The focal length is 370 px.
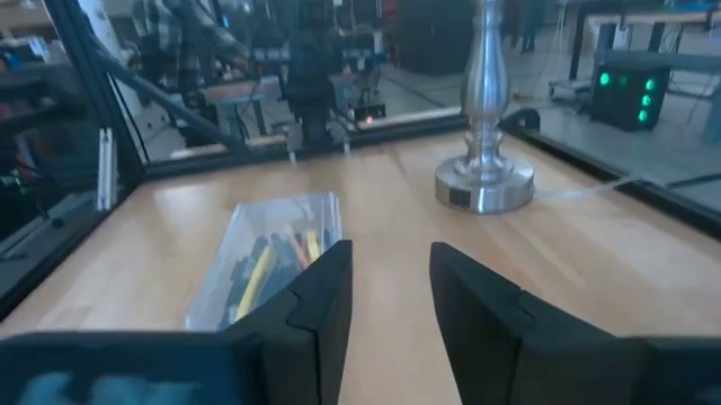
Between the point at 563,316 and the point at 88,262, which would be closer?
the point at 563,316

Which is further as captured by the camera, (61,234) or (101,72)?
(101,72)

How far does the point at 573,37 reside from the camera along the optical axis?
356.1 centimetres

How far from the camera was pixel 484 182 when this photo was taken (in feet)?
1.460

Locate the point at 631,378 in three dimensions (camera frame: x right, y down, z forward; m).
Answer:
(0.029, 0.019, 0.038)

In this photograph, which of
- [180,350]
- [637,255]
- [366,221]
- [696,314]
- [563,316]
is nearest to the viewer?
[180,350]

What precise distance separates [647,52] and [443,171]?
128.81 inches

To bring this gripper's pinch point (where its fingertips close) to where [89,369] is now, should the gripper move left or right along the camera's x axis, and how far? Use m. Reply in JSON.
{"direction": "left", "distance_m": 0.036}

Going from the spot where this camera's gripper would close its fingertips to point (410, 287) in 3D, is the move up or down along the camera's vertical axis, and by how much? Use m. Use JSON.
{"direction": "down", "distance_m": 0.059}

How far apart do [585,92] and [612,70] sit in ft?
2.187

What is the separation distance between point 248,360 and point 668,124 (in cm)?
377.8

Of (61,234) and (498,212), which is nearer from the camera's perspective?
(498,212)

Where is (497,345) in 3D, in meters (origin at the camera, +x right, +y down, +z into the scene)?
(0.025, 0.026, 0.066)

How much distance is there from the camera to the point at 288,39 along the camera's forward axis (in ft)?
1.757

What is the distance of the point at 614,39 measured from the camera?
3.188 meters

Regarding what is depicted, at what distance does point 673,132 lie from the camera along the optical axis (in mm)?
2689

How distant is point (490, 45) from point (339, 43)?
0.239m

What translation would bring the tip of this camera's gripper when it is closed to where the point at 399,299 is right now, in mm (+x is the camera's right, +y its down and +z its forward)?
(25, 67, 211)

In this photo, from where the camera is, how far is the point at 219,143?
69.8cm

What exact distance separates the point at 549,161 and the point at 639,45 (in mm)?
3563

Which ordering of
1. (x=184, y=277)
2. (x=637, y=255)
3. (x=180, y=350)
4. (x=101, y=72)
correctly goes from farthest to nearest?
(x=101, y=72)
(x=184, y=277)
(x=637, y=255)
(x=180, y=350)

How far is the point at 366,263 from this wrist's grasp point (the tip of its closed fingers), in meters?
0.270

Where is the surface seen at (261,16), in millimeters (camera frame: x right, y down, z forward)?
(-143, -273, 530)

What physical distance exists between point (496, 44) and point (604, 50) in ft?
11.547

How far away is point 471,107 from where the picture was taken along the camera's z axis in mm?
439

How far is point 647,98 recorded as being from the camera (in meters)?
2.688

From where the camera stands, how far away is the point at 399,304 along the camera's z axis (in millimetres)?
316
